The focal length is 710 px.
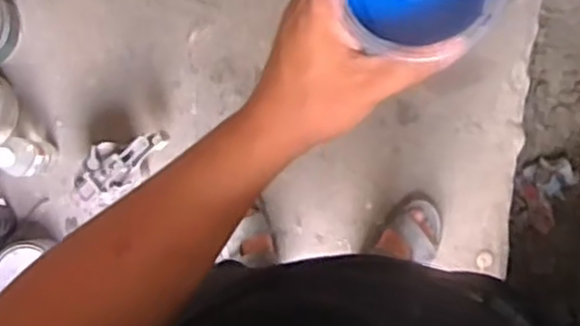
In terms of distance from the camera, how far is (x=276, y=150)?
398 millimetres

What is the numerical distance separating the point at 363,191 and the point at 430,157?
0.141 meters

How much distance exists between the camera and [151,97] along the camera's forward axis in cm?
136.1

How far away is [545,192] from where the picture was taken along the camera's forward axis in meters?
1.515

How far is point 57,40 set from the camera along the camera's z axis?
1342 mm

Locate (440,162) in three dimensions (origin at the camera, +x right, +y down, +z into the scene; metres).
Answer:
(0.280, -0.004, 1.377)

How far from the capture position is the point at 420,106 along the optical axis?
1.387 m

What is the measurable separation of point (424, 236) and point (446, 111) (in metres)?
0.240

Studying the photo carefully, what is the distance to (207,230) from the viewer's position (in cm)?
40.5

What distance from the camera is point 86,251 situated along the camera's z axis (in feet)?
1.265

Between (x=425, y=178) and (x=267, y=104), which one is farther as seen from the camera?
(x=425, y=178)

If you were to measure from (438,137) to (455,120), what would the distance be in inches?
1.81

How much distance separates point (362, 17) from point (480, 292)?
0.175 m

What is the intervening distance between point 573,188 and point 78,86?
3.465 feet

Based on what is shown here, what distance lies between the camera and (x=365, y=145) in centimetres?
138.3

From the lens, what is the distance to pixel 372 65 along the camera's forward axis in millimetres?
389

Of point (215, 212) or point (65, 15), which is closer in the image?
point (215, 212)

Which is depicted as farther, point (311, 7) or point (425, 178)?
point (425, 178)

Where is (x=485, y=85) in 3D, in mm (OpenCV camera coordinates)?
(363, -147, 1365)

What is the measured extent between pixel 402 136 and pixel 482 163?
0.501 ft

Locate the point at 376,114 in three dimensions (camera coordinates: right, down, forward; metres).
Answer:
(0.164, -0.095, 1.387)
